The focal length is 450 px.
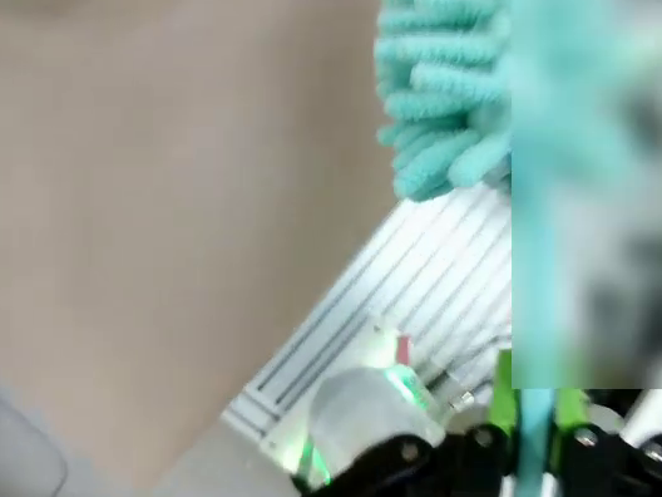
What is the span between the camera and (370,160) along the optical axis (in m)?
0.44

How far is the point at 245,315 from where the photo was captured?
0.39 metres

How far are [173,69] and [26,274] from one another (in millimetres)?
216

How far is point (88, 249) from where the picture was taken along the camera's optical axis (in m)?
0.34

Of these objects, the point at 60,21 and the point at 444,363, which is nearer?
the point at 60,21

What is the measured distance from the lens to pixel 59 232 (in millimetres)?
326

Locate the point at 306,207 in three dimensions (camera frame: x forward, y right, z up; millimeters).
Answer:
(415, -23, 38)

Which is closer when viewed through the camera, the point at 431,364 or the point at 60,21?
the point at 60,21

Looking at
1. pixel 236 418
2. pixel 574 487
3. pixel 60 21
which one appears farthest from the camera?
pixel 236 418

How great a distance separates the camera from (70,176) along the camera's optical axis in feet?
1.08

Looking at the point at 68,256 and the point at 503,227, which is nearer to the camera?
the point at 68,256

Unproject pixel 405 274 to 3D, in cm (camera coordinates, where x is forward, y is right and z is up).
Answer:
(50.1, 8.4, -2.8)

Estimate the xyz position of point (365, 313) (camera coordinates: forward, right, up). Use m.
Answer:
(0.494, 0.038, -0.071)

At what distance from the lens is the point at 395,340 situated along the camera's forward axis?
1.650 feet

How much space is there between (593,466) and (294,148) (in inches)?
14.69

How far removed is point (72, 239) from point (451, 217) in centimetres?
40.6

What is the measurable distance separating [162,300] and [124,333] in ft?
0.14

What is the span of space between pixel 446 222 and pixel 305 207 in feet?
0.63

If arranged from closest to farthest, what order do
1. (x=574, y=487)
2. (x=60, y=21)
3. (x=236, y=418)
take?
(x=574, y=487), (x=60, y=21), (x=236, y=418)

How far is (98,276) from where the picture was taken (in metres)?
0.34

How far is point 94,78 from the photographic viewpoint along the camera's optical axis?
33.6 cm

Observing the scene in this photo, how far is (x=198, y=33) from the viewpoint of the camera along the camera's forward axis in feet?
1.23

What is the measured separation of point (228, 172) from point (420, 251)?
236 millimetres
